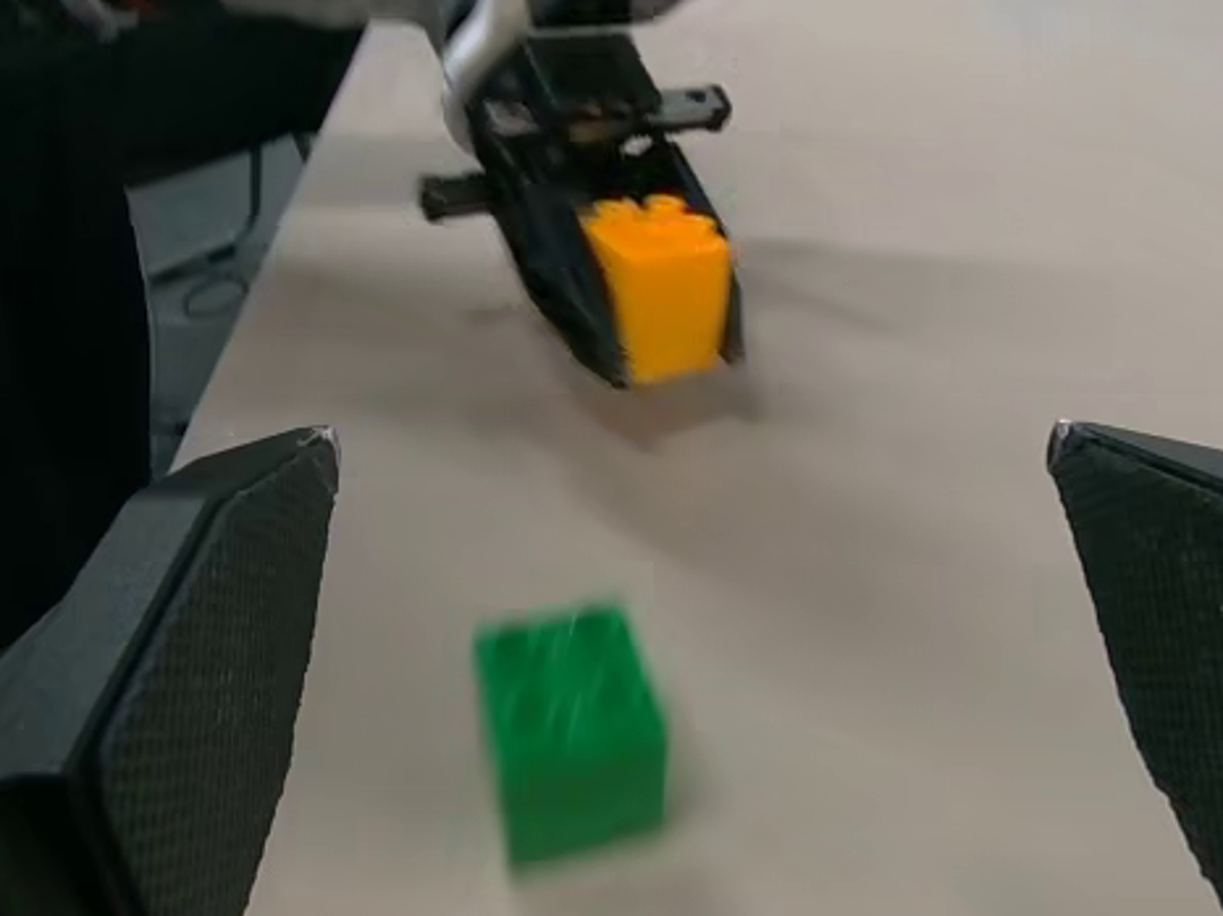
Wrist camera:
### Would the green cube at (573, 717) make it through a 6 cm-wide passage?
yes

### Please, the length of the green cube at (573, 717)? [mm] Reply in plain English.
The real-world length of the green cube at (573, 717) comes to approximately 43 mm.

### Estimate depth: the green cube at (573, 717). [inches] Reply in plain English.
Relative to the camera, the green cube at (573, 717) sits at a depth of 6.9 in.

